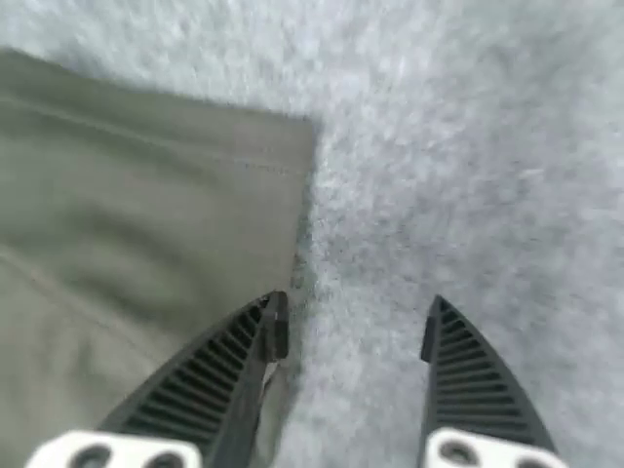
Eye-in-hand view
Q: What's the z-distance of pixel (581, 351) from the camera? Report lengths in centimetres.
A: 18.1
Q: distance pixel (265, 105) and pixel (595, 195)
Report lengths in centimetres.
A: 13.4
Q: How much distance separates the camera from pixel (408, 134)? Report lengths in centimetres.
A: 16.6
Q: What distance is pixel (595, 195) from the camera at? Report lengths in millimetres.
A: 176
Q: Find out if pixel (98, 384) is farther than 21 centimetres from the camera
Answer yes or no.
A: No
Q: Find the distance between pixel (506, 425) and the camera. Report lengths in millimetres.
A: 82
